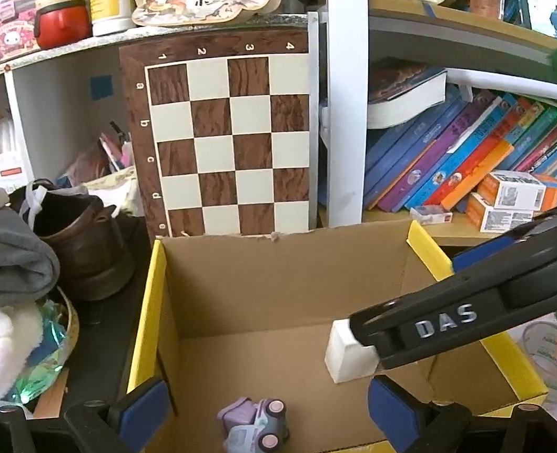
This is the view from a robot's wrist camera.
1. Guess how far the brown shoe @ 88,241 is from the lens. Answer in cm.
Somewhere near 33.5 cm.
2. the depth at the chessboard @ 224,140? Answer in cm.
It's 31.0 cm away.
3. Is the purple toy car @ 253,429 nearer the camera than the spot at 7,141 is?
Yes
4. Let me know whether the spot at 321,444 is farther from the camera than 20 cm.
Yes
